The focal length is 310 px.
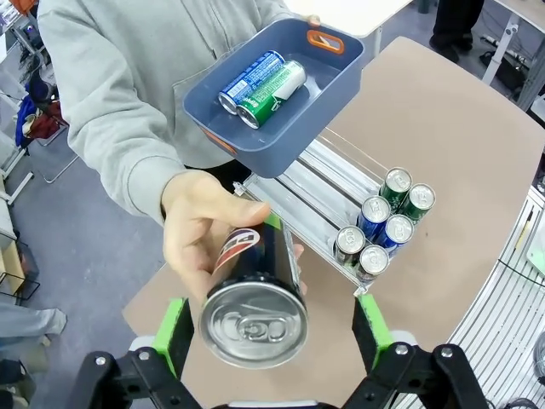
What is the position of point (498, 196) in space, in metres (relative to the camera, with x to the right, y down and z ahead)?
(0.570, -0.026, 0.630)

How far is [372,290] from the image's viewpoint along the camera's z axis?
23.92 inches

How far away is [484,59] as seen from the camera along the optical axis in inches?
73.97

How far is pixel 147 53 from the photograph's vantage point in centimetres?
45.2

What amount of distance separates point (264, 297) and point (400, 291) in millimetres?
536

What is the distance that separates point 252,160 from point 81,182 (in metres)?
2.080

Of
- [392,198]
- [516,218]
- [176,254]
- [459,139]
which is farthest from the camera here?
[459,139]

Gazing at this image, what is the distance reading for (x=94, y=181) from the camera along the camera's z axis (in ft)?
6.376

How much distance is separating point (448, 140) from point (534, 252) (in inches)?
17.49

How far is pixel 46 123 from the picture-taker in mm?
1692

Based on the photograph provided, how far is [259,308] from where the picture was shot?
155mm

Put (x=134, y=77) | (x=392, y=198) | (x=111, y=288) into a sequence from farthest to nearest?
(x=111, y=288) → (x=392, y=198) → (x=134, y=77)

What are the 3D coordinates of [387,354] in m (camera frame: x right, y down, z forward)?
(0.040, 0.051, 0.093)

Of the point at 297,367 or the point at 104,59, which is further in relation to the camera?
the point at 297,367

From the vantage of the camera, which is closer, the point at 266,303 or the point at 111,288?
the point at 266,303

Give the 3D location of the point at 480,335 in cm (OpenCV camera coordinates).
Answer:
(55.2, 34.3, 63.4)

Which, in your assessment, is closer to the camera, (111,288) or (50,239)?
(111,288)

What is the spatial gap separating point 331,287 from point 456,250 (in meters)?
0.302

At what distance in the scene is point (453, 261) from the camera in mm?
598

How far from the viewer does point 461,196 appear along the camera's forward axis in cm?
64.7

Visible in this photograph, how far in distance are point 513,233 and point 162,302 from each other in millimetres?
988

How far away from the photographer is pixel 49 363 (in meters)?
1.463

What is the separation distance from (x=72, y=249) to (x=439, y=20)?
309.6 cm
